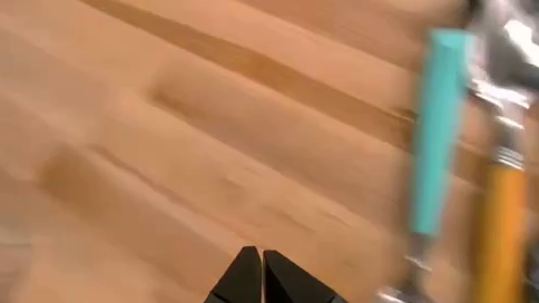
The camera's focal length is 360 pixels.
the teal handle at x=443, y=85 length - 4.3 inches.
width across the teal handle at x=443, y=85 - 0.8 inches.
